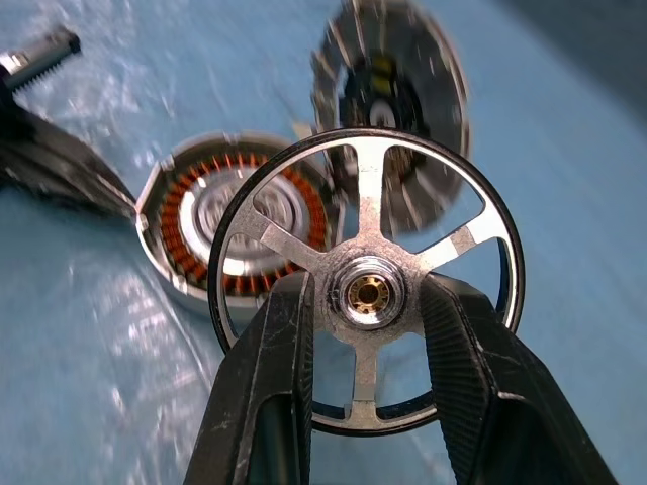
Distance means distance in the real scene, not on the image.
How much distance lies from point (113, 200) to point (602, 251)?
0.958 ft

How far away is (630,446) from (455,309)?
19.4 cm

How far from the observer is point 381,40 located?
0.144m

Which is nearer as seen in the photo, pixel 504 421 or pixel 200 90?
pixel 504 421

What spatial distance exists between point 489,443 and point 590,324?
209 mm

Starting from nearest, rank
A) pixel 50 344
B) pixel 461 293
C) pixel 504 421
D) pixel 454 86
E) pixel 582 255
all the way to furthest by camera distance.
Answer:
pixel 504 421, pixel 461 293, pixel 454 86, pixel 50 344, pixel 582 255

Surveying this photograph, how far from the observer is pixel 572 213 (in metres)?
0.274

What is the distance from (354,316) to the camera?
99 millimetres

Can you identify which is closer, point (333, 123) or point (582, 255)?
point (333, 123)

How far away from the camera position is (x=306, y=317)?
7.7 cm

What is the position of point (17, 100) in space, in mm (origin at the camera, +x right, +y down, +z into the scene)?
(-177, -85, 230)

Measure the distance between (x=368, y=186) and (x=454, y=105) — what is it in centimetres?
5.8

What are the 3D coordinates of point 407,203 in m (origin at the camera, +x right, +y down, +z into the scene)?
(0.032, -0.015, 0.144)

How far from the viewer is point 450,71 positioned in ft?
0.430

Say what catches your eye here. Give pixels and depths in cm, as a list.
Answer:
- spoked rotor [366, 284]: 9.9 cm

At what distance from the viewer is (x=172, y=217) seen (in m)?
0.183

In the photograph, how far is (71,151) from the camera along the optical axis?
7.51 inches

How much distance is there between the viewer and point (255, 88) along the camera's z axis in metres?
0.278
